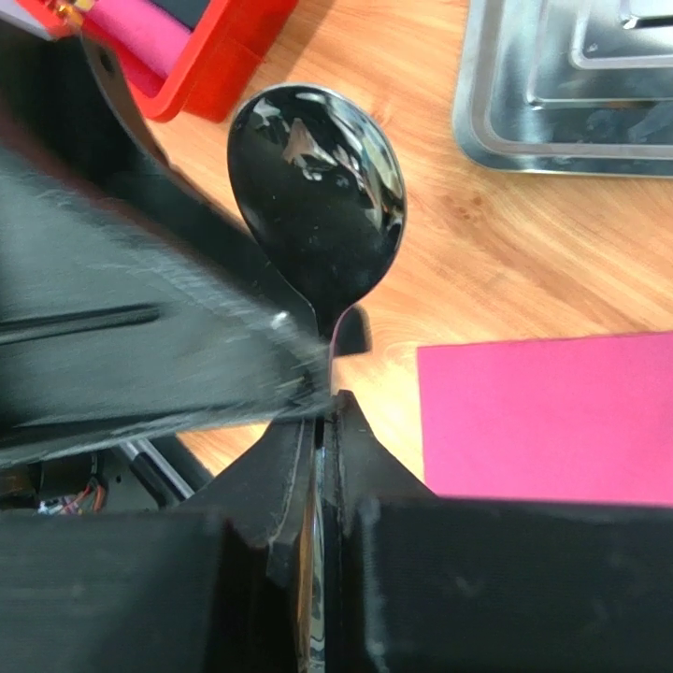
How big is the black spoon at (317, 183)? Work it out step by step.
Physical span: about 4.1 cm
Endpoints: (256, 95), (383, 277)
Apparent span = sqrt((383 - 256)^2 + (277 - 95)^2) = 222 px
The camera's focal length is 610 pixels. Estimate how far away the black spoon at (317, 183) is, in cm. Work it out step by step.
Depth = focal length * physical span / apparent span = 610 * 4.1 / 222 = 11.3 cm
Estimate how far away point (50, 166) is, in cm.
11.6
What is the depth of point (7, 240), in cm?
11.9
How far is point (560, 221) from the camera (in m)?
0.35
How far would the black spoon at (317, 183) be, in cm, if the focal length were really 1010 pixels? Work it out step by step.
Depth = focal length * physical span / apparent span = 1010 * 4.1 / 222 = 18.7 cm
